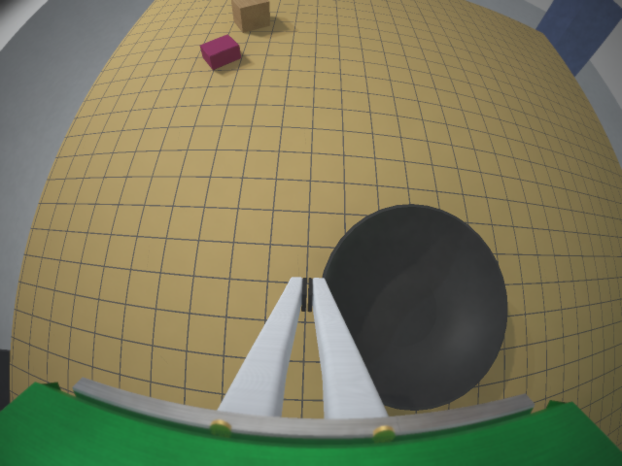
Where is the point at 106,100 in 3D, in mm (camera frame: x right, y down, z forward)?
(-345, -224, 384)

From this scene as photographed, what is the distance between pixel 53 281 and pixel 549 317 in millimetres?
663

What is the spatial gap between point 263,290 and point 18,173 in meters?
2.324

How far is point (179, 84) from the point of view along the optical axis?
0.396 metres

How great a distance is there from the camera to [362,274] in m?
0.301

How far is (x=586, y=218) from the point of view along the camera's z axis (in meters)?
0.366

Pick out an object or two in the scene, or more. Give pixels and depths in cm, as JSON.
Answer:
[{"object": "bowl", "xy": [419, 303], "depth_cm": 30.1}, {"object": "cube", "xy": [251, 14], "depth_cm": 42.0}, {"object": "block", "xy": [221, 51], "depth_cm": 38.7}]

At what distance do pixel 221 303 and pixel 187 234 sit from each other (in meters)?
0.088

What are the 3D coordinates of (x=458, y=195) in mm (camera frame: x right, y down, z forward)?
(193, -49, 356)

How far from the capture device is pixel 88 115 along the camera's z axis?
373mm

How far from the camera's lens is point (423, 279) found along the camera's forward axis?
12.21 inches

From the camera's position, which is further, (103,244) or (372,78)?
(372,78)

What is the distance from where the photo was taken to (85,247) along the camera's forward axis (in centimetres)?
30.0

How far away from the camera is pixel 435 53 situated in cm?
46.7

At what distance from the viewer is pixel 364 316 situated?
29.2 centimetres

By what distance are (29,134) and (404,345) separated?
8.843 ft

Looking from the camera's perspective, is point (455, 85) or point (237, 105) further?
point (455, 85)

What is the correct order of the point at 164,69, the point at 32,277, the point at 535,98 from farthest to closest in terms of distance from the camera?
1. the point at 535,98
2. the point at 164,69
3. the point at 32,277
